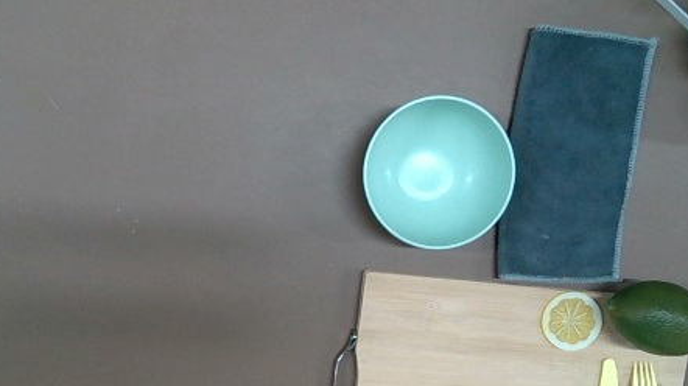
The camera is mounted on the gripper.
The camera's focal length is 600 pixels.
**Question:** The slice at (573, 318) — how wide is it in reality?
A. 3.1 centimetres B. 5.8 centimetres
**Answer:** B.

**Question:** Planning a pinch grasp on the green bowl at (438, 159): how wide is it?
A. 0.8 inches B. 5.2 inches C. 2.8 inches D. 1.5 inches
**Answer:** B.

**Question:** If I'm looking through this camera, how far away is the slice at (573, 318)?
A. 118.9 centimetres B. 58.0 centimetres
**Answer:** B.

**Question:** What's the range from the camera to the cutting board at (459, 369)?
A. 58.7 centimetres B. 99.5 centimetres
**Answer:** A.

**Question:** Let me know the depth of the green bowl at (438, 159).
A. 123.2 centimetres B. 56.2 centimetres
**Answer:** B.

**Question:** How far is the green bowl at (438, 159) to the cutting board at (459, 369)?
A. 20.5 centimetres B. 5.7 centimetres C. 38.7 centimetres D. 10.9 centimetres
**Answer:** A.

